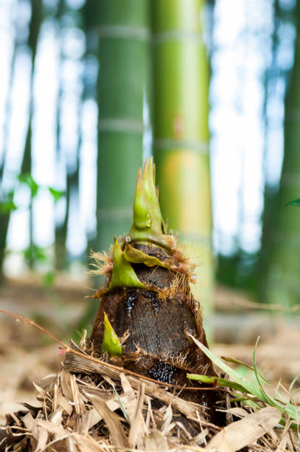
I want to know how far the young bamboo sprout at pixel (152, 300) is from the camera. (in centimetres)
The young bamboo sprout at pixel (152, 300) sits about 66.8 cm away.
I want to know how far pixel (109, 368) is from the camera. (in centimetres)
Pixel (109, 368) sits about 64.2 cm away.
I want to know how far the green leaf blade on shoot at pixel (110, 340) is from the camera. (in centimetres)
The green leaf blade on shoot at pixel (110, 340) sits about 64.9 cm away.
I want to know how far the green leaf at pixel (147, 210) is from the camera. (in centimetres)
The green leaf at pixel (147, 210) sits about 68.2 cm away.
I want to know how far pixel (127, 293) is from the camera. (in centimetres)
Pixel (127, 293) sits about 66.9 cm away.
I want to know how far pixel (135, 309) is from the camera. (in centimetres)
Pixel (135, 309) sits about 66.5 cm away.
